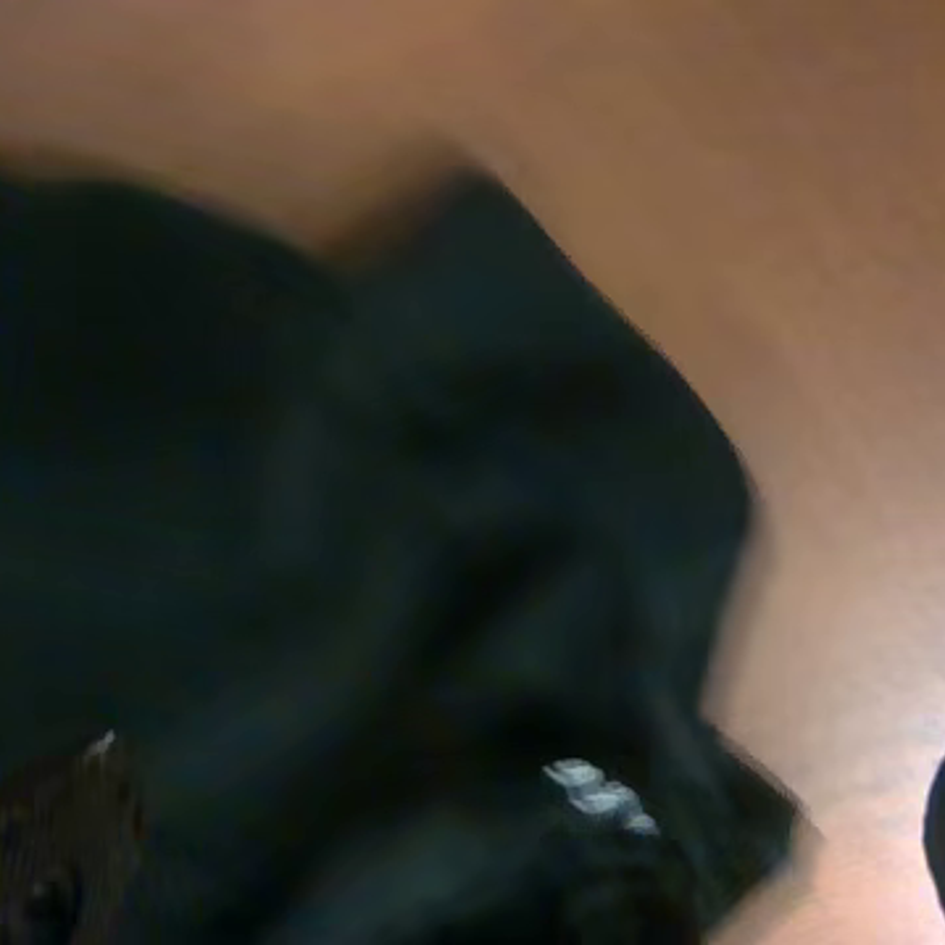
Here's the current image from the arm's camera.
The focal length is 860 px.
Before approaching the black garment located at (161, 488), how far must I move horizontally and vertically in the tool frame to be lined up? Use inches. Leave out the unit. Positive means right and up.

[-4.7, -1.9]

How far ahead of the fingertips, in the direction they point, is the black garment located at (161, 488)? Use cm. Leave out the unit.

17.3

